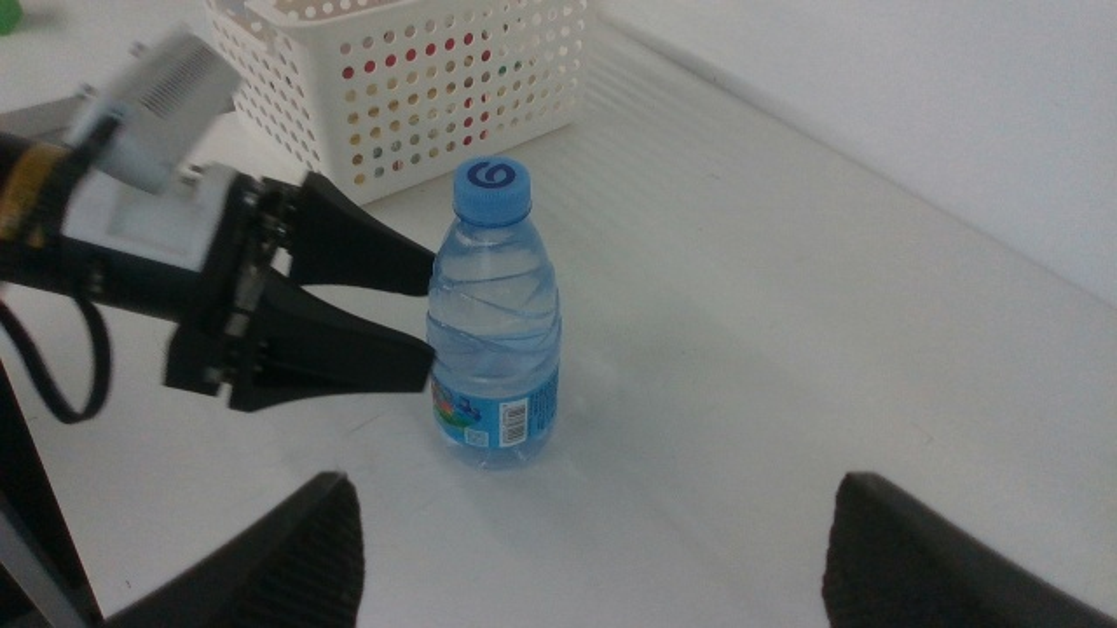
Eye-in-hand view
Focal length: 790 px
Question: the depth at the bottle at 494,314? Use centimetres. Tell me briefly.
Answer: Looks like 33.1 cm.

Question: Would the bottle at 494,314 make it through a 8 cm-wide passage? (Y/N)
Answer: Y

